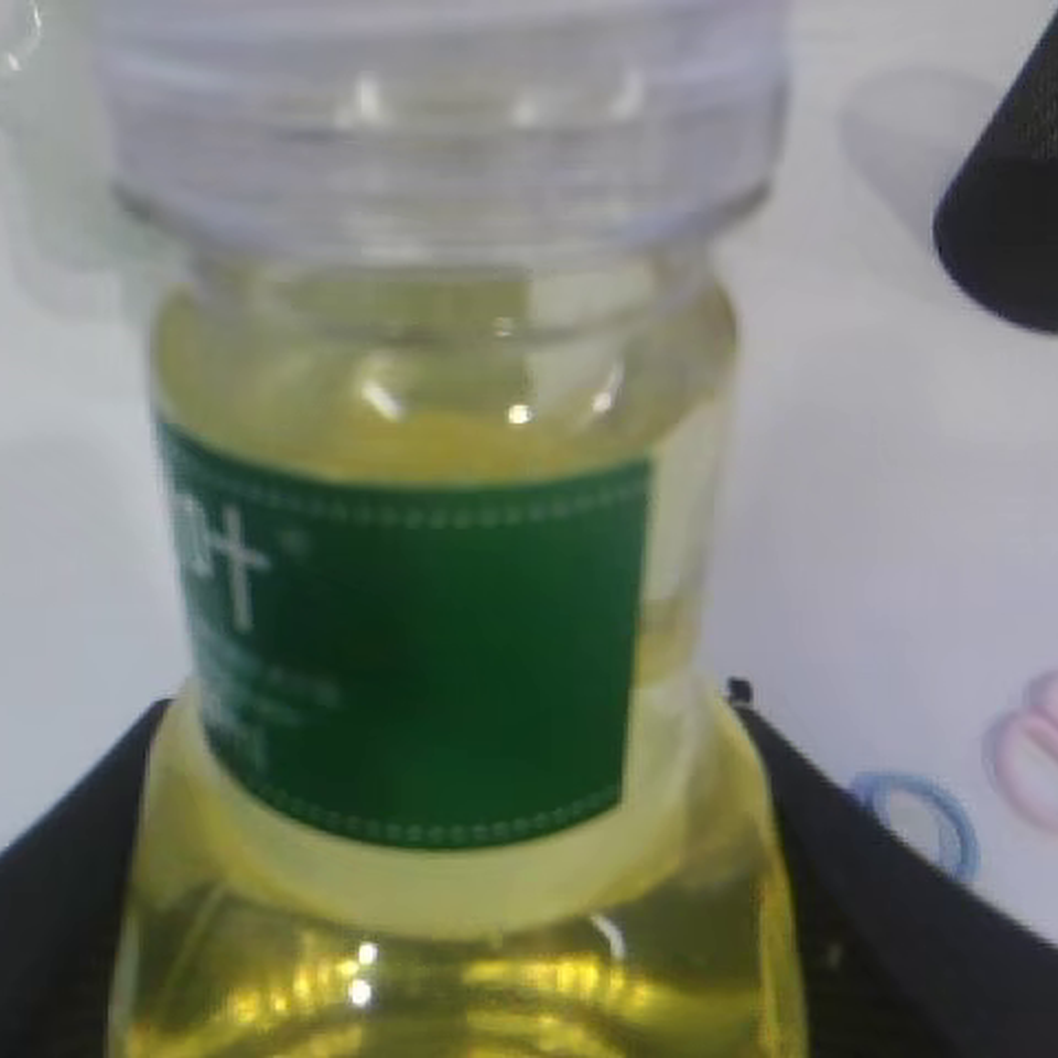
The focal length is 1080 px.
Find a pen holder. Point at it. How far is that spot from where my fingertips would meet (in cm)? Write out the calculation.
Where the fingertips would meet: pixel (458, 811), depth ≈ 12.0 cm
Pen holder: pixel (1037, 219), depth ≈ 36.6 cm
Forward = object depth − fingertip depth = 36.6 − 12.0 = 24.6 cm
Right of the fingertips ≈ 19.9 cm
Down from the fingertips ≈ -12.6 cm
Straight-line distance = √(forward² + right² + down²) = √(24.6² + 19.9² + (-12.6)²) = 34.1 cm
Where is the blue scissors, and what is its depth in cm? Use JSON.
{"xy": [880, 792], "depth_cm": 30.9}
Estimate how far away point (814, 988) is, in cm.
8.8
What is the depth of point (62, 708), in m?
0.31
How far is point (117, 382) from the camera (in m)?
0.37
